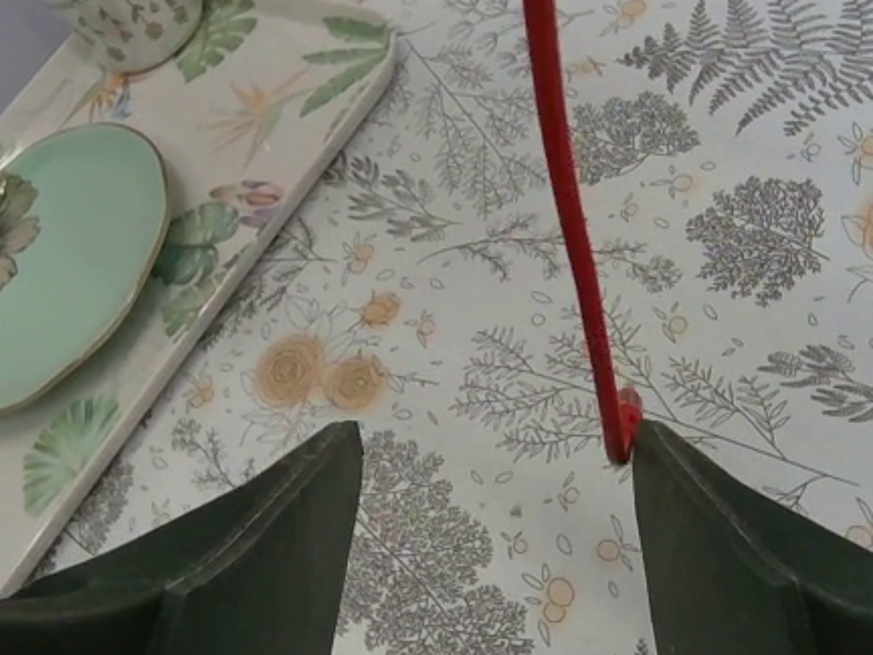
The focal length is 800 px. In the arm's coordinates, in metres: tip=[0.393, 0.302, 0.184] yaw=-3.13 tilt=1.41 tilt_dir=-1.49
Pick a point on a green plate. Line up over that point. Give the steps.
Green plate: at (37, 269)
Where the gripper would land: (662, 610)
Offset right in the image: about -0.355 m
Offset up in the image: about 0.215 m
Image right, in the arm's axes = (cos(yaw), sin(yaw)) = (cos(-3.13), sin(-3.13)) = (-1.000, -0.012)
Image up, in the arm's axes = (-sin(yaw), cos(yaw)) = (0.012, -1.000)
Move = offset right * image right + offset up * image up = -0.355 * (-1.000, -0.012) + 0.215 * (0.012, -1.000) = (0.358, -0.211) m
Target = tip + move = (0.393, 0.302) + (0.358, -0.211) = (0.751, 0.091) m
Length of the move = sqrt(0.358^2 + (-0.211)^2) = 0.416 m
Lined up already (within 0.02 m)? 0.416 >= 0.02, so no
